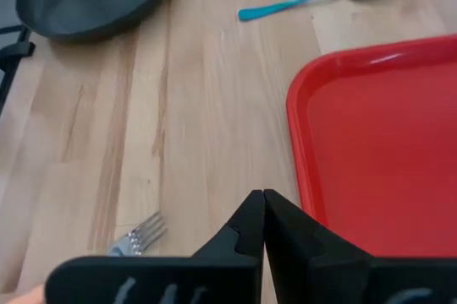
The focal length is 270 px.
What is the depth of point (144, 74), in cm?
34.7
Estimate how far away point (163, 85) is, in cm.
33.4
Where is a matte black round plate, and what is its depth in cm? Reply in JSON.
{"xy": [74, 20], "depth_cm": 41.2}
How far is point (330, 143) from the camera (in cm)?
26.6
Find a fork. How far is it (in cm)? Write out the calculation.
Location: (134, 241)
Opposite edges: (131, 230), (144, 249)
Size in pixels = √((144 − 131)² + (249 − 230)²) = 23 px
True size ≈ 2.2 cm
Distance = focal length × true size / size in pixels = 270 × 2.2 / 23 = 25.8 cm
